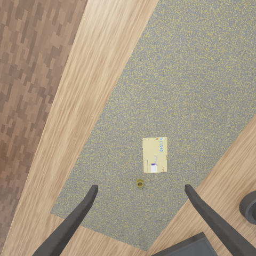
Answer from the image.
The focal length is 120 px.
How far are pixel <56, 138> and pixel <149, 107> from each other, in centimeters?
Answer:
20.7
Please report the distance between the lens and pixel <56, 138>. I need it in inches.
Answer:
10.4
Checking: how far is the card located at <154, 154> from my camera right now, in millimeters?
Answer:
261
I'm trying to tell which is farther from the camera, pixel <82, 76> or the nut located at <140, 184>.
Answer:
nut located at <140, 184>
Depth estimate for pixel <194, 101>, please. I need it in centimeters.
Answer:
23.1
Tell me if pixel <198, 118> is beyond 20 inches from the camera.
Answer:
no
